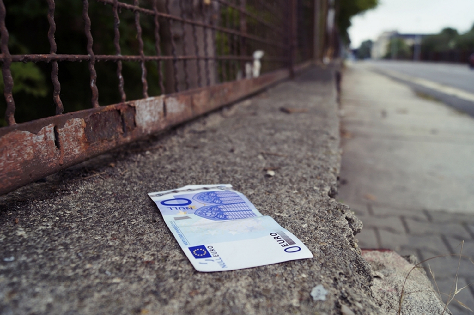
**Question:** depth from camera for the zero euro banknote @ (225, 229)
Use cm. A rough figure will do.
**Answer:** 34 cm

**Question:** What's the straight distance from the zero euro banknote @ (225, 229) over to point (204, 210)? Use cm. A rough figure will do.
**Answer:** 3 cm

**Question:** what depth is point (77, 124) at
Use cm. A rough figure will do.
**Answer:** 37 cm

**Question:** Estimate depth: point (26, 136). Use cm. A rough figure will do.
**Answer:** 33 cm

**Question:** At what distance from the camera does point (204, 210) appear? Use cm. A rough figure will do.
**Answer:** 36 cm

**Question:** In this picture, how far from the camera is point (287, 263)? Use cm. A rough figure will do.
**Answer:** 31 cm

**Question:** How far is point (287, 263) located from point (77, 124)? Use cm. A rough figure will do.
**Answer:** 20 cm

